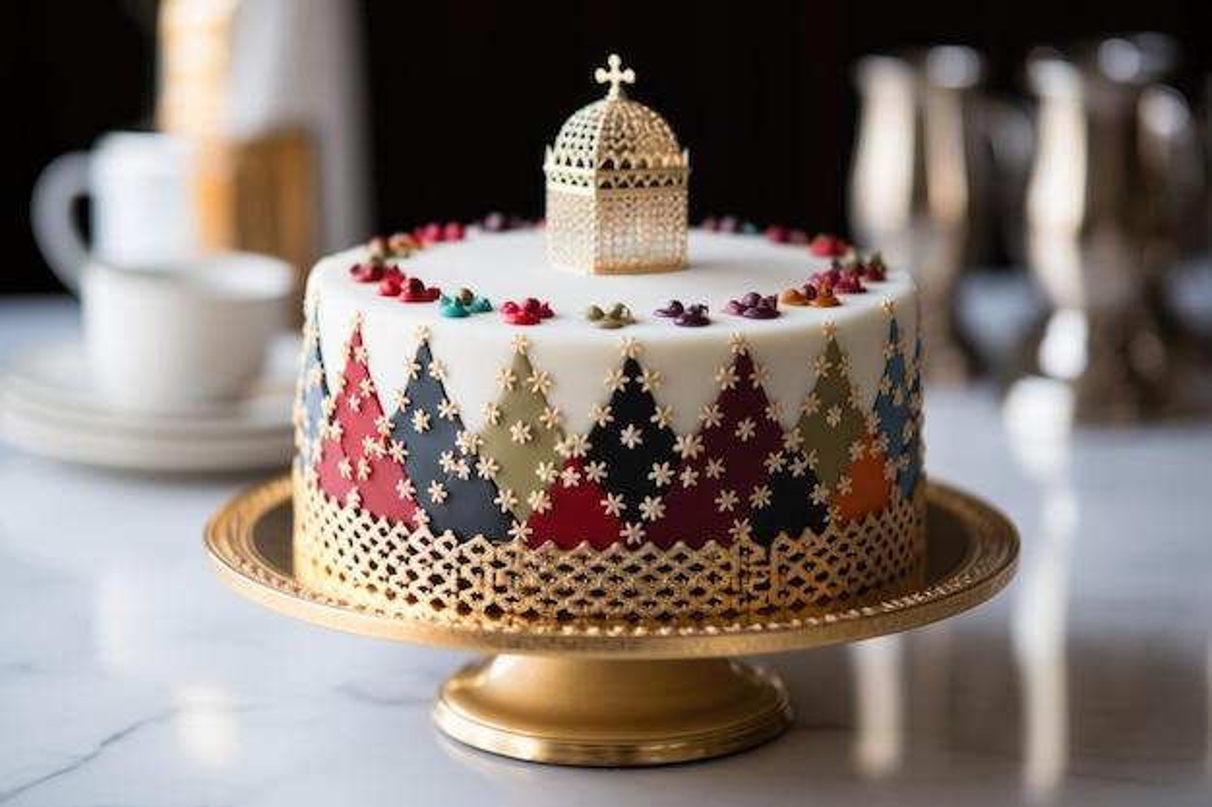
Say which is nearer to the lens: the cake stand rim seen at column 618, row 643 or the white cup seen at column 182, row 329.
the cake stand rim
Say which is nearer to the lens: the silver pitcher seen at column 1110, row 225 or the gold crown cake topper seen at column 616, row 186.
the gold crown cake topper
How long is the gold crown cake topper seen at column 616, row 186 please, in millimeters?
83 mm
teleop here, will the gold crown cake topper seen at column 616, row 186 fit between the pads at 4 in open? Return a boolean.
true
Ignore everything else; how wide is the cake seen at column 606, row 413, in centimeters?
22.2 cm
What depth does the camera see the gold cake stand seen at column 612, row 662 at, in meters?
1.132 m
